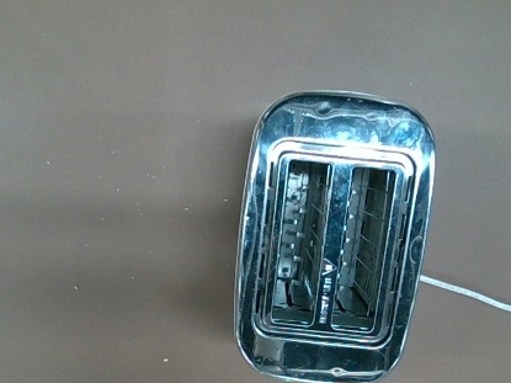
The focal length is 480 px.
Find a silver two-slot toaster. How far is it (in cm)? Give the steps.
Pixel: (336, 258)
Edge pixels: (239, 236), (424, 245)
Size in the image = √((424 − 239)² + (245 − 236)²) = 185 px
Physical size ≈ 15.4 cm
Depth = focal length × physical size / size in the image = 480 × 15.4 / 185 = 40.0 cm
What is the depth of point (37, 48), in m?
0.550
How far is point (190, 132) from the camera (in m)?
0.561
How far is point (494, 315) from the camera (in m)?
0.585
